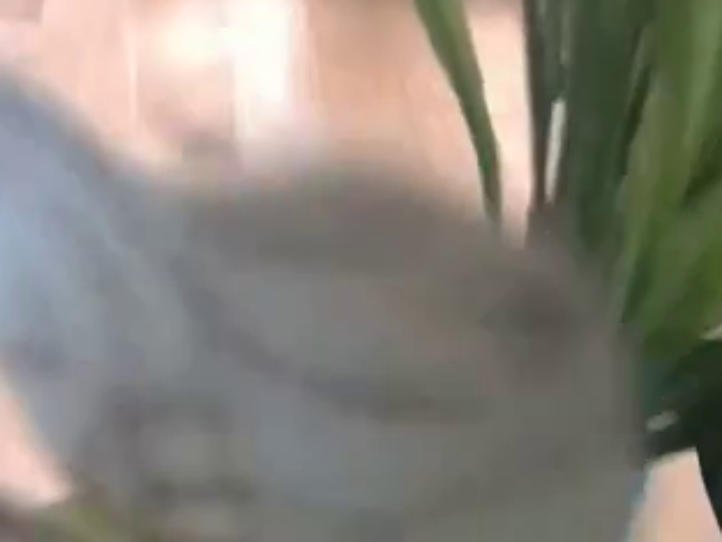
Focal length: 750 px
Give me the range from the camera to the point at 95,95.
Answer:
380 mm
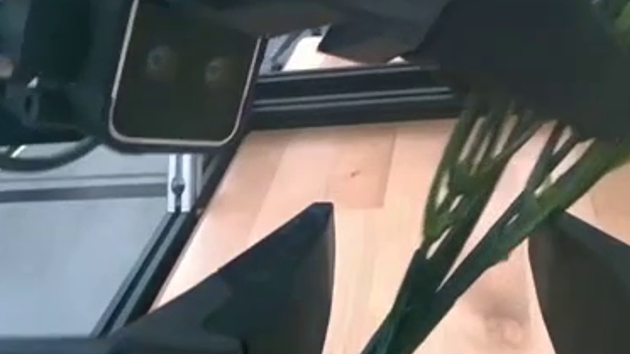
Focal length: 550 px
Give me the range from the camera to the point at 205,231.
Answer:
419 mm
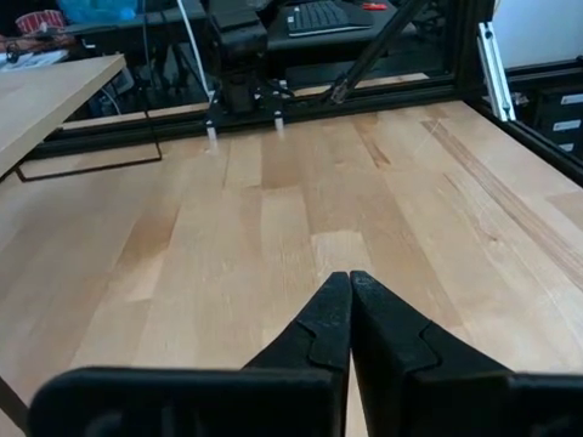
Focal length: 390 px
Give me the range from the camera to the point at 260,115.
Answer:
620 mm
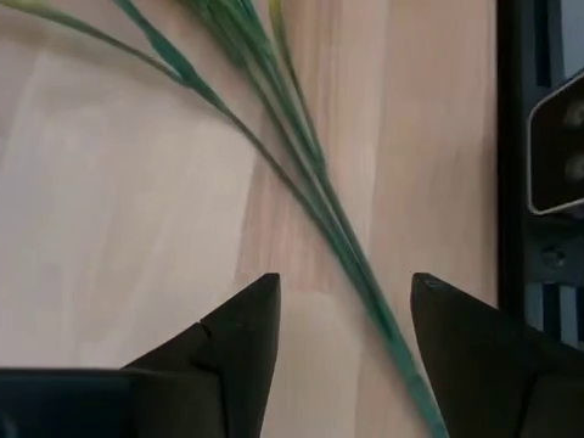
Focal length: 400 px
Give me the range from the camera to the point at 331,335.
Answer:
138 mm
